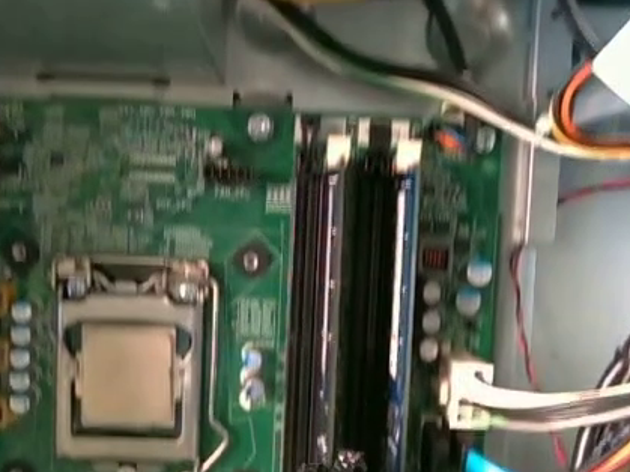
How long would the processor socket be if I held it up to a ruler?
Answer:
6.7cm.
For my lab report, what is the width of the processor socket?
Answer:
4.6cm.
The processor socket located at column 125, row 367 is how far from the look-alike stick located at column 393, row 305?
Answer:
8.7cm.
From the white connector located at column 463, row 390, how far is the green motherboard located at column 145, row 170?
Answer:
12.1cm.
